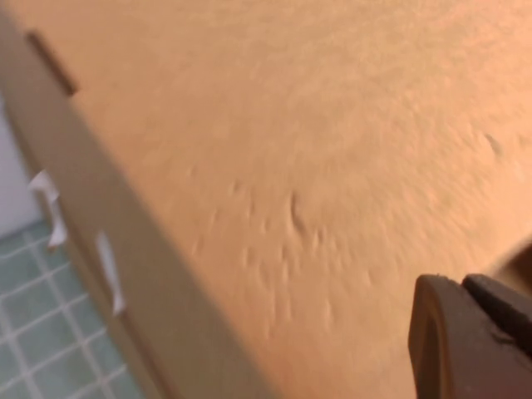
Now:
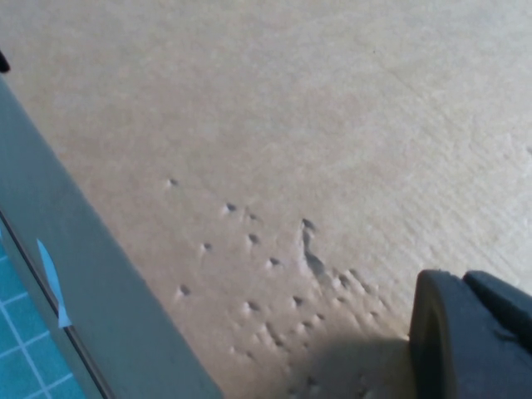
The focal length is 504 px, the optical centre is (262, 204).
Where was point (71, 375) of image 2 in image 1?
[125, 367]
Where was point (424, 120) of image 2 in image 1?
[396, 117]
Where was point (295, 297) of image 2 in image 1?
[283, 246]
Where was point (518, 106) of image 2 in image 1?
[481, 102]
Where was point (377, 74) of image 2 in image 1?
[360, 82]
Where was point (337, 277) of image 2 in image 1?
[316, 232]
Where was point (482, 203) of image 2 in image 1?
[440, 178]
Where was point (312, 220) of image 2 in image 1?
[299, 193]
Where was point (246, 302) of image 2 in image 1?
[246, 250]
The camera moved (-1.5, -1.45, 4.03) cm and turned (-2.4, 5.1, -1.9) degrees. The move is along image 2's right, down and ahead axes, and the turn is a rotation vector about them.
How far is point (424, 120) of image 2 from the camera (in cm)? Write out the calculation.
In image 1: (396, 117)
Lens distortion: small
Corrected for the turn = (396, 117) rotated by (2.4, -5.1, 1.9) degrees = (353, 101)
Disparity in x = 353 - 424 = -71 px
Pixels from centre = 353 - 262 = 91 px
Depth = (focal length * move right - pixels from centre * move ahead) / disparity = (504 * (-1.5) - 91 * 4.03) / (-71) = (-756 - 366.73) / (-71) = -1122.73 / (-71) = 15.8 cm
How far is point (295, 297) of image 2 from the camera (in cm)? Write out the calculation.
In image 1: (283, 246)
Lens distortion: small
Corrected for the turn = (283, 246) rotated by (2.4, -5.1, 1.9) degrees = (237, 225)
Disparity in y = 225 - 297 = -72 px
Pixels from centre = 225 - 204 = 21 px
Depth = (focal length * move down - pixels from centre * move ahead) / disparity = (504 * (-1.45) - 21 * 4.03) / (-72) = (-730.8 - 84.63) / (-72) = -815.43 / (-72) = 11.3 cm
